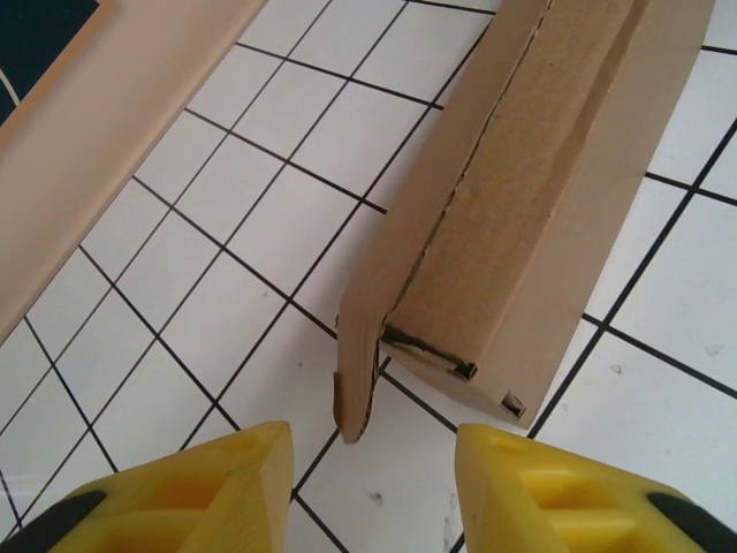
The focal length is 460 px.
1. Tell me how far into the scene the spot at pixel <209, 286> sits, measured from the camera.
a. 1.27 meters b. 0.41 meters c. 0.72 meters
b.
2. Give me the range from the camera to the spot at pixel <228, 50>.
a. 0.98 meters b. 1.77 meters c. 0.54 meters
c.
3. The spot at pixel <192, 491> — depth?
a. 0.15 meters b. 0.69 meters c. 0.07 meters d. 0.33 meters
c.
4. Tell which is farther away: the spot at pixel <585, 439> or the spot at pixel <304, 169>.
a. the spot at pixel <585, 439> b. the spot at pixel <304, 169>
b.
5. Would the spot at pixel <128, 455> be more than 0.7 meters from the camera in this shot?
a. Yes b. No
b.
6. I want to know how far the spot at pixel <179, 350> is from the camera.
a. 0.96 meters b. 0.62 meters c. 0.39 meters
c.
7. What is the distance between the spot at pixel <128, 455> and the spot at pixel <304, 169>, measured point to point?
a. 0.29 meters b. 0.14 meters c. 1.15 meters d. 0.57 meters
a.
